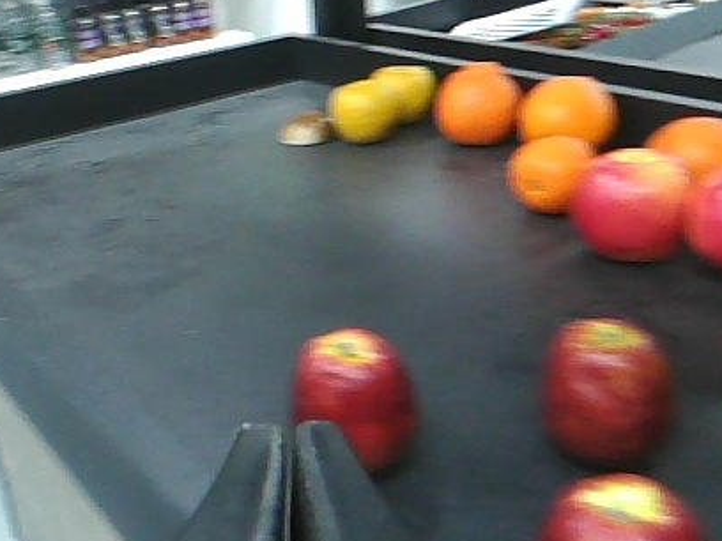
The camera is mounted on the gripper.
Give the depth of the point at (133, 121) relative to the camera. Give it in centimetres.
128.3
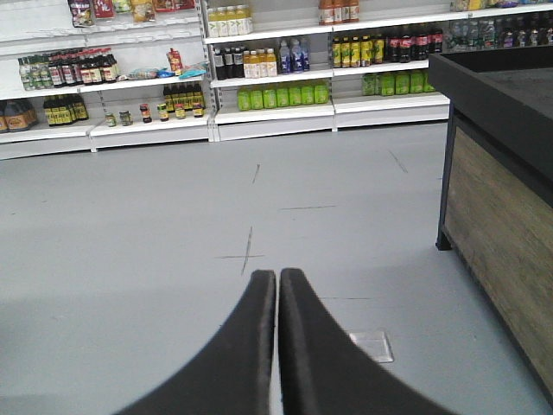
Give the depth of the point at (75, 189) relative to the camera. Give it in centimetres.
262.9
